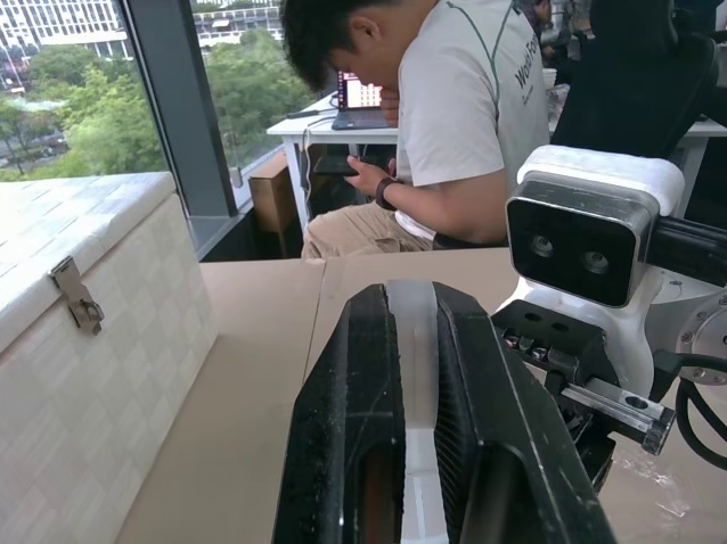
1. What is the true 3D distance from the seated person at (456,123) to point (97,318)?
59.1 centimetres
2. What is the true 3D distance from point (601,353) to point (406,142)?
64.1 centimetres
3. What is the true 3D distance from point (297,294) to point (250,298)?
6.1 centimetres
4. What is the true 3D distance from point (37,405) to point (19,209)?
20.1 centimetres
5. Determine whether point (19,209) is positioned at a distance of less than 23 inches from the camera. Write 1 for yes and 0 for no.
1
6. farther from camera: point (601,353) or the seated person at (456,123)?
the seated person at (456,123)
